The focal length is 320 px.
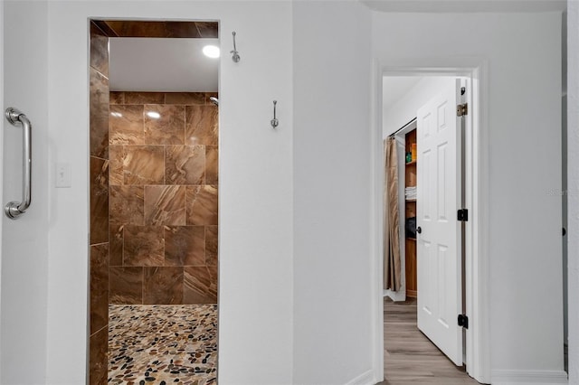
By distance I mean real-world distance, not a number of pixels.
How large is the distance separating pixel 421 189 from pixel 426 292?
2.98ft

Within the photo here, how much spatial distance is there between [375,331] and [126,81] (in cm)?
291

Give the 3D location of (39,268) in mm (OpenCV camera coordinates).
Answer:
(-1322, 404, 1712)

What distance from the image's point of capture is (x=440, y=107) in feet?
8.39

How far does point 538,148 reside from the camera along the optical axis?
2076 millimetres

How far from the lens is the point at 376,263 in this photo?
1.96 metres

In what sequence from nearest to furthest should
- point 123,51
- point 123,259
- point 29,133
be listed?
point 29,133 → point 123,51 → point 123,259

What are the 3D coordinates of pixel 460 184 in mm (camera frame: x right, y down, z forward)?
(1200, -54, 2279)

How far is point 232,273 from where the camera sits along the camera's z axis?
1808 mm

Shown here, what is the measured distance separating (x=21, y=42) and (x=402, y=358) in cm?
304

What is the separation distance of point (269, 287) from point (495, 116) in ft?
5.87

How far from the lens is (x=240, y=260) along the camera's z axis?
1812mm

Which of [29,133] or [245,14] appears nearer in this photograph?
[29,133]

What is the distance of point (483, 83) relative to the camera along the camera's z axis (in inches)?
82.0

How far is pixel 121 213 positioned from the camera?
3.59m

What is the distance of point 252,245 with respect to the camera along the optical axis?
5.96 ft

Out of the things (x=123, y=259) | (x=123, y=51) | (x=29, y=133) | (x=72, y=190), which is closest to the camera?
(x=29, y=133)

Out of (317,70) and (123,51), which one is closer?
(317,70)

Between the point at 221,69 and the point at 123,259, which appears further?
the point at 123,259

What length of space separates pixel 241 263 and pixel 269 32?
4.28 ft

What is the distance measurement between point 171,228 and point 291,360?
2.24 metres

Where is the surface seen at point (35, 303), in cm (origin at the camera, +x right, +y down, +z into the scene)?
(-132, 58, 169)

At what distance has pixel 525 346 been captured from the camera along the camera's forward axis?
204cm
